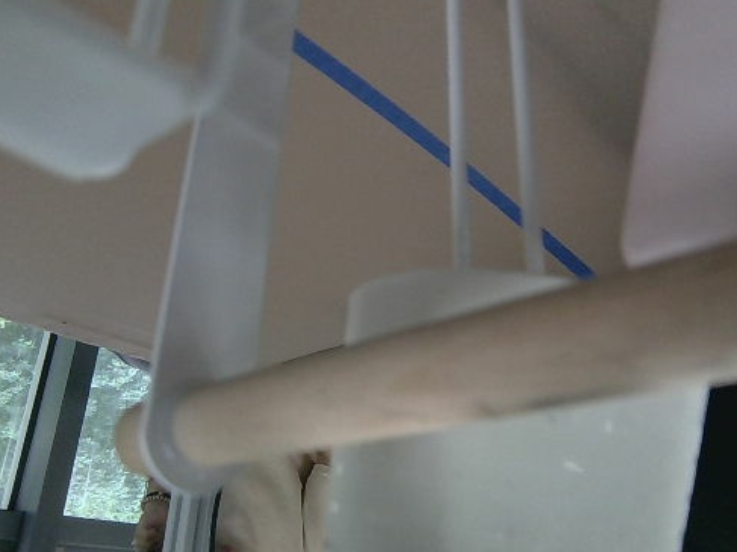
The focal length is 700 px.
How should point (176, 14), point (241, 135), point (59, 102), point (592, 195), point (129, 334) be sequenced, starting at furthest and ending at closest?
point (129, 334), point (592, 195), point (176, 14), point (241, 135), point (59, 102)

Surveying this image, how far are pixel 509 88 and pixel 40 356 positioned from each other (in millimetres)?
2001

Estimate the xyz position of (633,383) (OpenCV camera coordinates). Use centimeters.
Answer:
(2.6, 1.1, 6.7)

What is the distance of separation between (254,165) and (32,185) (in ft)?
0.914

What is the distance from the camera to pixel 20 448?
6.255 ft

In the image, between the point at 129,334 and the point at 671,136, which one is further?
the point at 129,334

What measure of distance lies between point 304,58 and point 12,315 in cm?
38.6

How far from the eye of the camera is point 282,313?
1.702 feet

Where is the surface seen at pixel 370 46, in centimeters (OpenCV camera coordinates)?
(0.1, -8.8, 27.1)

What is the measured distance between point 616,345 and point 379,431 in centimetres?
3.4

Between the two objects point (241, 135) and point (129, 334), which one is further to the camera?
point (129, 334)

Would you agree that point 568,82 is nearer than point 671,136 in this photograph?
No

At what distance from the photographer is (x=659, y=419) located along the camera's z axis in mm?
105

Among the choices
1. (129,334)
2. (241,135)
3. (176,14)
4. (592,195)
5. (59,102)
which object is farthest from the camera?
(129,334)

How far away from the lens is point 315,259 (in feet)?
1.434

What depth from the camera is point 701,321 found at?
6.1cm

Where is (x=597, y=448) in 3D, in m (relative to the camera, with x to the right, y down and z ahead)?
(0.034, 0.026, 0.101)

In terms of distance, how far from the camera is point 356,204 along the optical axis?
37.5 centimetres

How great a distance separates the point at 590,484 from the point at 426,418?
0.035 metres

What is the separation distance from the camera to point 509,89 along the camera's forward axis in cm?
28.7

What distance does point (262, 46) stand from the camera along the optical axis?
0.512ft

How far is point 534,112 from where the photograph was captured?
0.299 metres

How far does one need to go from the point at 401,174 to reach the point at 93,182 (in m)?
0.159
